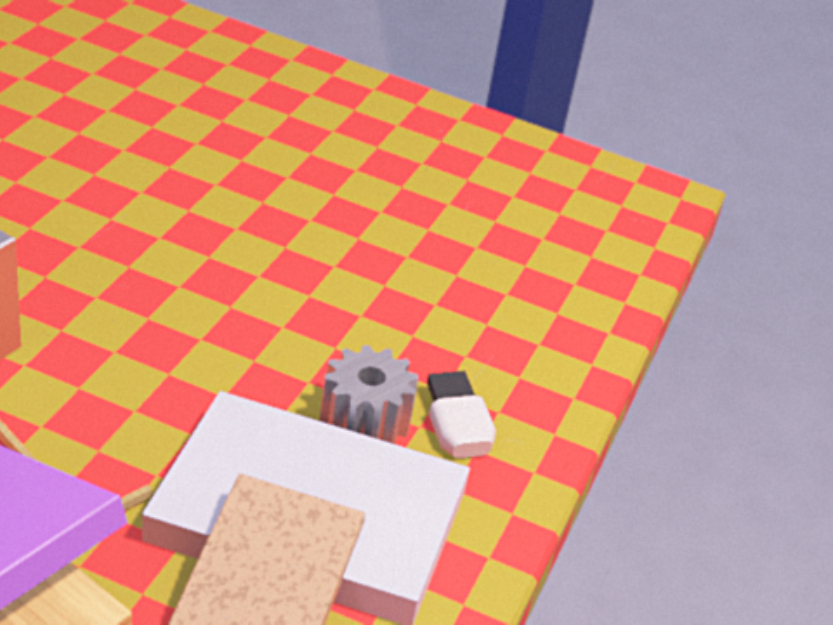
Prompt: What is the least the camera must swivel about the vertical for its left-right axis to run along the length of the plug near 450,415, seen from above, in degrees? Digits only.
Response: 75

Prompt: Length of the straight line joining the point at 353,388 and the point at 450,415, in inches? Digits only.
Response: 1.6

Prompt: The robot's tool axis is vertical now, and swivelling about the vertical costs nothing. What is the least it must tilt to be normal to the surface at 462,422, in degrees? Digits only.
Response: 2

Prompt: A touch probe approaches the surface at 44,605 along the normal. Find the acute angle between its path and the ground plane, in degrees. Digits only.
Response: 90

